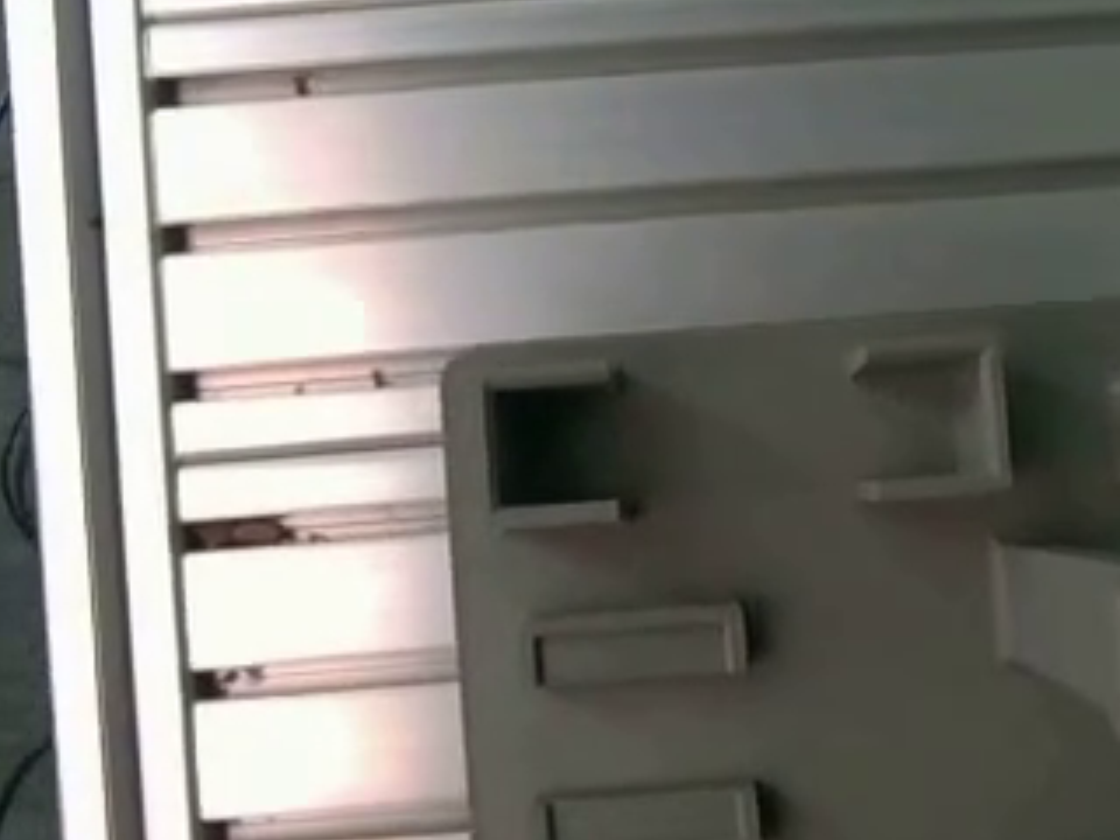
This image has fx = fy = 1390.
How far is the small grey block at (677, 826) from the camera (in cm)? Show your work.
Actual size: about 5.4 cm
Edges: (543, 837), (756, 820)
Size in pixels = sqrt((756 - 543)^2 + (837 - 820)^2) = 214 px
Distance = focal length * actual size / size in pixels = 1390 * 5.4 / 214 = 35.1 cm
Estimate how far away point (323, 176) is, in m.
0.371
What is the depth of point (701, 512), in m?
0.363
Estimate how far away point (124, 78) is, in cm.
36.9
